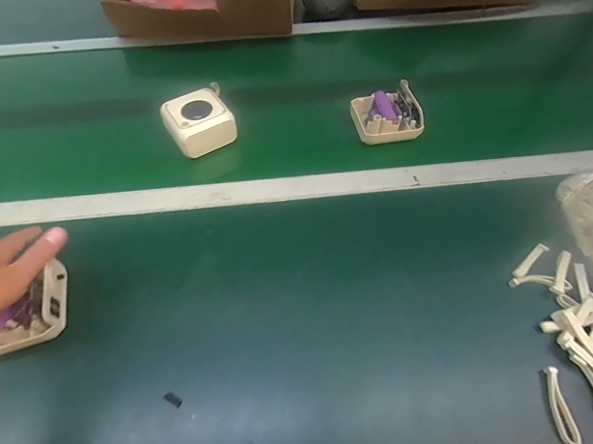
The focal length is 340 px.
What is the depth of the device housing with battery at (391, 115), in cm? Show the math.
Edge pixels: (357, 132), (421, 106)
True size ≈ 10.6 cm
Apparent size = sqrt((421 - 357)^2 + (132 - 106)^2) = 69 px
Distance = focal length * true size / apparent size = 340 * 10.6 / 69 = 52.2 cm
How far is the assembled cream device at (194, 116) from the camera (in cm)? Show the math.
Edge pixels: (170, 135), (228, 109)
True size ≈ 9.6 cm
Apparent size = sqrt((228 - 170)^2 + (135 - 109)^2) = 64 px
Distance = focal length * true size / apparent size = 340 * 9.6 / 64 = 51.0 cm
